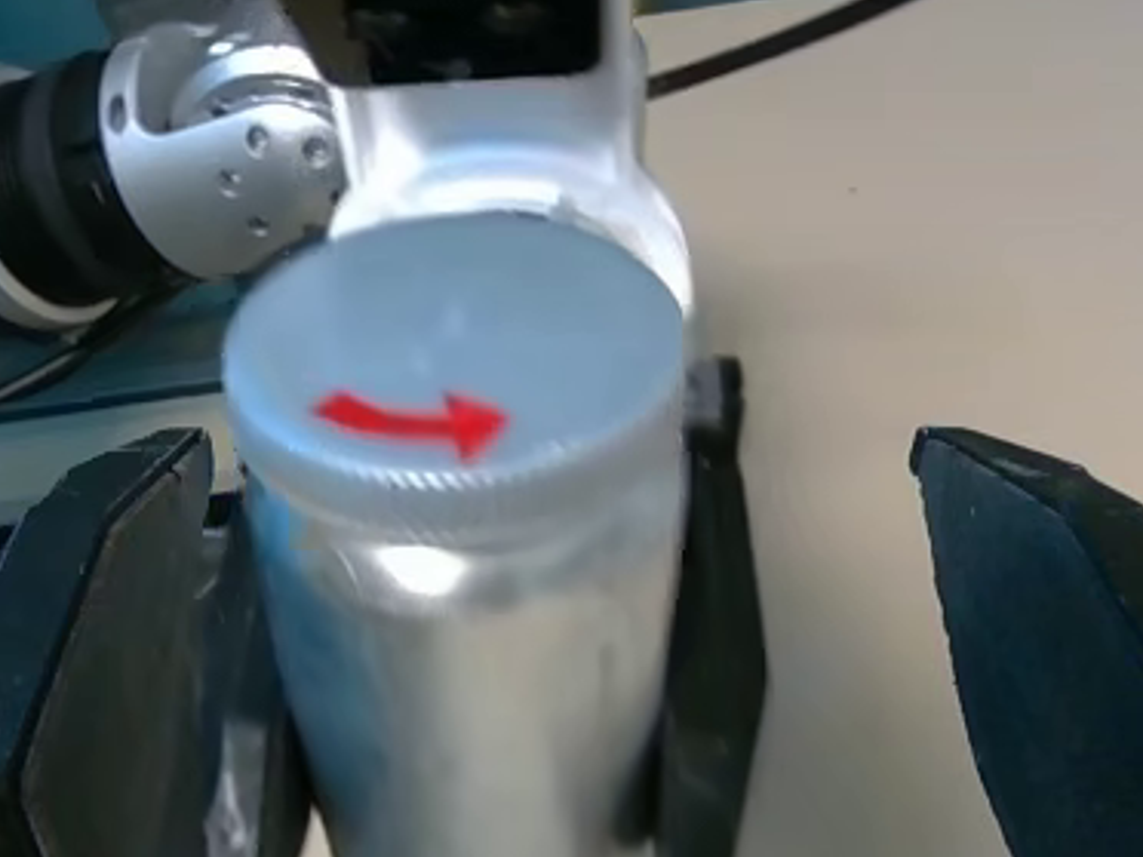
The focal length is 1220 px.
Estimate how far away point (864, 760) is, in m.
0.298
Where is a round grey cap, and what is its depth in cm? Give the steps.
Position in the image: (434, 373)
Opposite edges: (225, 394), (685, 355)
Size in pixels = sqrt((685 - 225)^2 + (394 - 355)^2) = 462 px
True size: about 4.6 cm
Distance = focal length * true size / size in pixels = 1220 * 4.6 / 462 = 12.1 cm
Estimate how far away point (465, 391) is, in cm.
12.1
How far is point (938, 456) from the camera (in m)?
0.120
